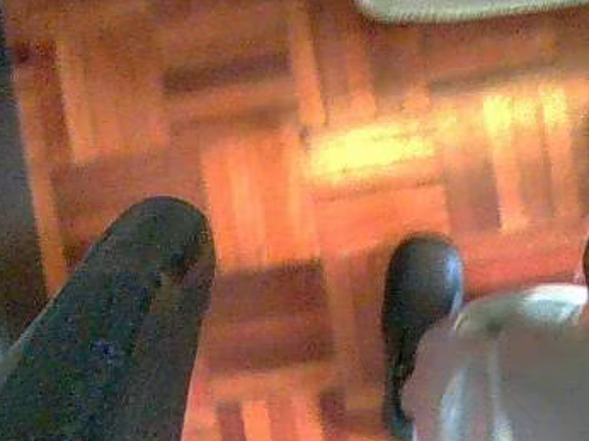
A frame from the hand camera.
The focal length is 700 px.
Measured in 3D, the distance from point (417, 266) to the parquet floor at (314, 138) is 156 mm.
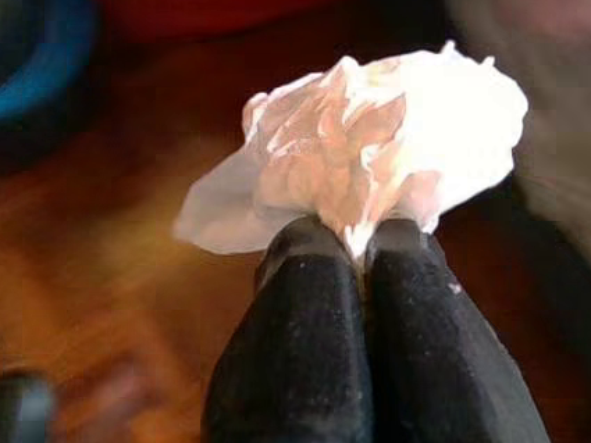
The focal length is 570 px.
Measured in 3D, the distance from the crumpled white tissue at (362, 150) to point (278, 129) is 18 mm.
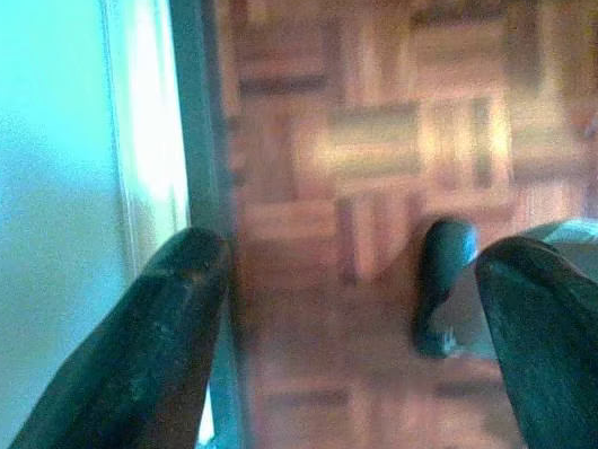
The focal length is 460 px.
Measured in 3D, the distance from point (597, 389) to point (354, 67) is 627 mm.
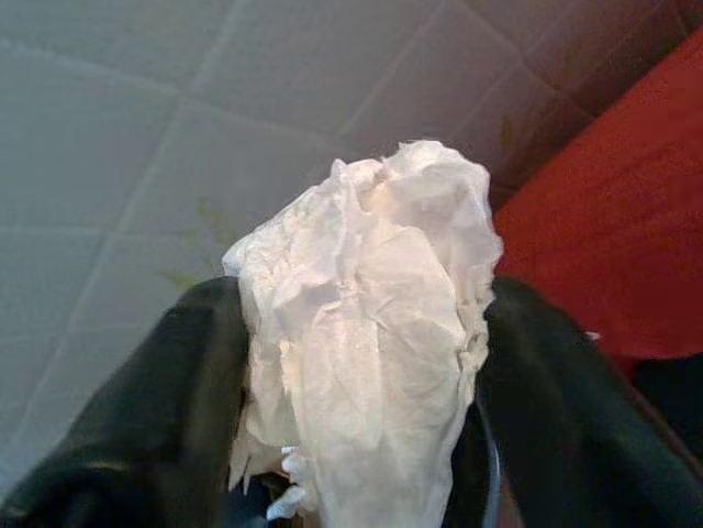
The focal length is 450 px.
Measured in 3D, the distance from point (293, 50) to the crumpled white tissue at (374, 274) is 177 mm.
